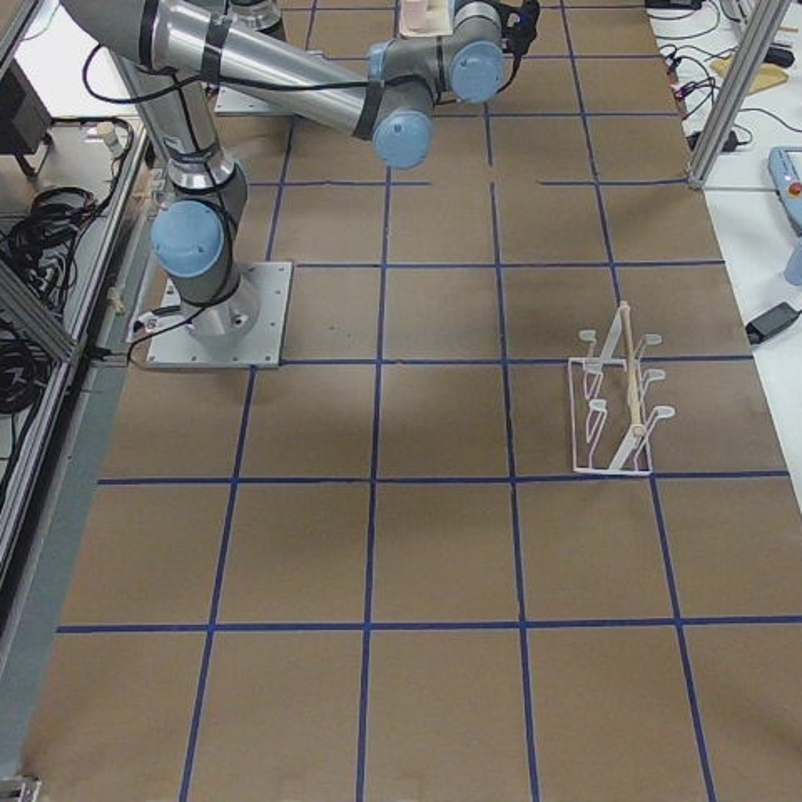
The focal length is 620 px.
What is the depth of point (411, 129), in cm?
79.9
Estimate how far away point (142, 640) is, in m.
0.934
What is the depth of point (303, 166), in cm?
144.8
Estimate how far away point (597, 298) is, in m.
1.251
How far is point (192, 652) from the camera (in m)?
0.927
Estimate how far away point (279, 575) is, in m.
0.984
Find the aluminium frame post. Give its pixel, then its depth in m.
(757, 37), 1.109 m
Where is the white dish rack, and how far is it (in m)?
(615, 423), 1.107 m
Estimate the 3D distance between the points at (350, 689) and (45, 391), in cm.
153.9
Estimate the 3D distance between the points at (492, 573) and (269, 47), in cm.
80.3
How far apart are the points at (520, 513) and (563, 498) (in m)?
0.081
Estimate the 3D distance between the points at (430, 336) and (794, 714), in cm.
84.1
